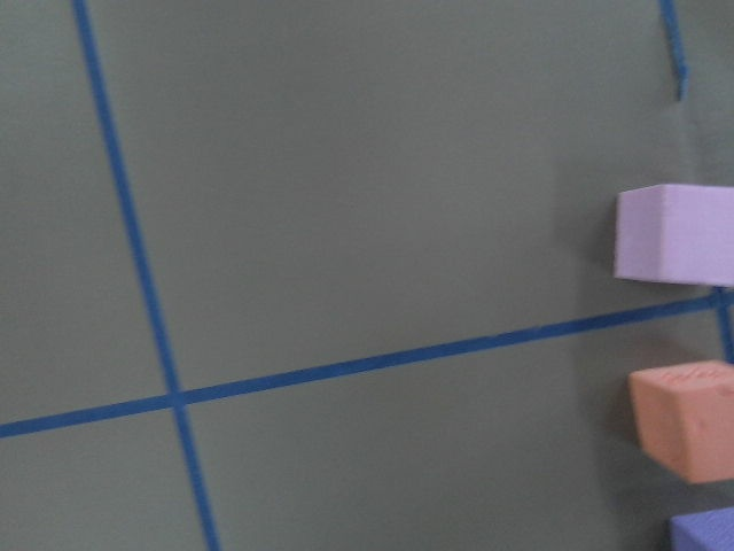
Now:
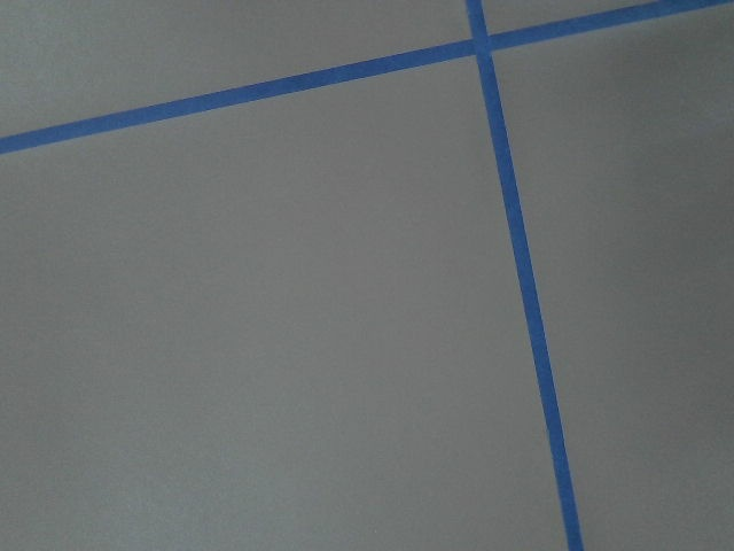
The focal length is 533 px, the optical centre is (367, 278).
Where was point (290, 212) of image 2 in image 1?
[49, 525]
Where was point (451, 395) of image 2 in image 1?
out of view
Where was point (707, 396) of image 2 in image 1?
out of view
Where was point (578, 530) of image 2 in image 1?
out of view
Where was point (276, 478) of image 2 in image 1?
out of view
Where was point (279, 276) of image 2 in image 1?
out of view
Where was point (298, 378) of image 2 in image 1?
out of view
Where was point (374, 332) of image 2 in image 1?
out of view
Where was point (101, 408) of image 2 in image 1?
out of view
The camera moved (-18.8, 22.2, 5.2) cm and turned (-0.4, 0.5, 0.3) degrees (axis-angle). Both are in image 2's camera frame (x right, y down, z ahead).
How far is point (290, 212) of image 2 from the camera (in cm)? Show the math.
Same point in image 1: (49, 525)
Lens distortion: small
Corrected for the turn = (49, 525) rotated by (0.4, -0.5, -0.3) degrees = (45, 523)
Shift in y = 523 - 212 = 311 px
Pixels from centre = 523 - 278 = 245 px
Depth = (focal length * move down - pixels from centre * move ahead) / shift = (533 * 22.2 - 245 * 5.2) / 311 = (11832.6 - 1274) / 311 = 10558.6 / 311 = 34.0 cm
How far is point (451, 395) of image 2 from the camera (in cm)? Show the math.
Same point in image 1: out of view, so can't triangulate
Depth ~ 34.5 cm
